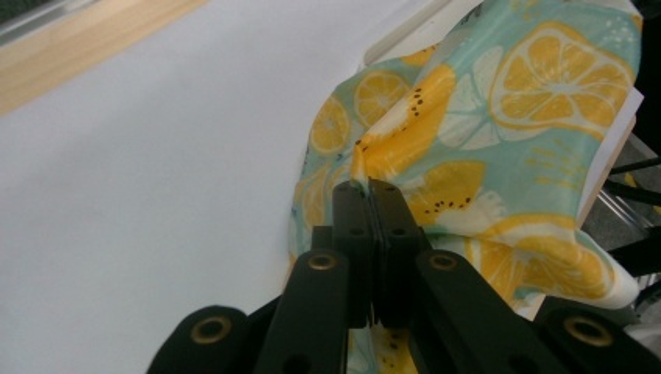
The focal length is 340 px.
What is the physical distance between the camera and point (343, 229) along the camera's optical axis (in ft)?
0.28

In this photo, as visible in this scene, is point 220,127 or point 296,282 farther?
point 220,127

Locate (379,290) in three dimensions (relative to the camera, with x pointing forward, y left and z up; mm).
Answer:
(82, -12, -25)

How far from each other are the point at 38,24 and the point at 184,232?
263 millimetres

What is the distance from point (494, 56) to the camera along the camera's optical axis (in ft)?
0.44

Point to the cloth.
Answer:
(485,141)

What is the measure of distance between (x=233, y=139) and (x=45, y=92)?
16.8cm

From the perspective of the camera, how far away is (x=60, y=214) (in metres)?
0.28

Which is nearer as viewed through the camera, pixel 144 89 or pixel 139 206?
pixel 139 206

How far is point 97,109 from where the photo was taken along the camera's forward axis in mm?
312

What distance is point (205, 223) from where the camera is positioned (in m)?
0.31

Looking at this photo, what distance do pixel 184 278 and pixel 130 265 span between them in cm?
4.5

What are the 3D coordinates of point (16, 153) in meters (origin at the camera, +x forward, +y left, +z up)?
(0.284, 0.266, 0.029)

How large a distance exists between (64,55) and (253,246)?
25.9 cm

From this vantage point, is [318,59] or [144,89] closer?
[144,89]

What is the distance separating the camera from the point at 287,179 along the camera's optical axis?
343mm

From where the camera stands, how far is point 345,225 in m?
0.09

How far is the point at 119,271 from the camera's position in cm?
28.1
